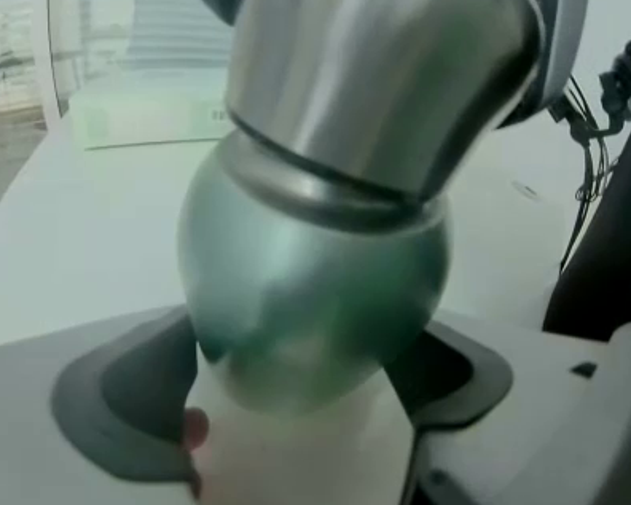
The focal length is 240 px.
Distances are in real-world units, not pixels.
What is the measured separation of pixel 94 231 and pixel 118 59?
0.397 meters

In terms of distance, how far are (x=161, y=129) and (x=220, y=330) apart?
0.249 m

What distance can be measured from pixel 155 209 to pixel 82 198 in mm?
72

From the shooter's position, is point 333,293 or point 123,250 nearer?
point 333,293

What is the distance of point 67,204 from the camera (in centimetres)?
13.7

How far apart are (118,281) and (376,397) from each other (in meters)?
0.155

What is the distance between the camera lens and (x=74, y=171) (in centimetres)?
15.9

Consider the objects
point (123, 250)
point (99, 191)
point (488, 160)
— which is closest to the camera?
point (123, 250)

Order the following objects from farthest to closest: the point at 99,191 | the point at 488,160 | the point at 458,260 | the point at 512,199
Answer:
the point at 488,160 > the point at 512,199 > the point at 458,260 > the point at 99,191

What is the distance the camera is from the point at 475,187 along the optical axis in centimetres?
33.7

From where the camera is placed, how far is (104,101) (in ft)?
0.511

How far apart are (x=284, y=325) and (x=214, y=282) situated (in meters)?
0.022

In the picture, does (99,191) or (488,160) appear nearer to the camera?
(99,191)

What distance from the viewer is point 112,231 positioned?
0.454 feet

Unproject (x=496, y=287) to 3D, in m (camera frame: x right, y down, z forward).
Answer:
(0.160, 0.038, 0.196)

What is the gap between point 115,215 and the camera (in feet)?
0.481

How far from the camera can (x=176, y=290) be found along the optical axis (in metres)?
0.129

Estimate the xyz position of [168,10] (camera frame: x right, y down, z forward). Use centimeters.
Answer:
(-25.9, -41.3, 23.4)

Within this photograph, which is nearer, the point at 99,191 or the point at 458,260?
the point at 99,191

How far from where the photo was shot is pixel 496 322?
6.78 inches

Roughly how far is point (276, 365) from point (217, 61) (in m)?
0.532

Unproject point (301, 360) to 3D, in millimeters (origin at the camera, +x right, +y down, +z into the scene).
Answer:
(-4, 33, 73)

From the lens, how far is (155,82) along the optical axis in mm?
217
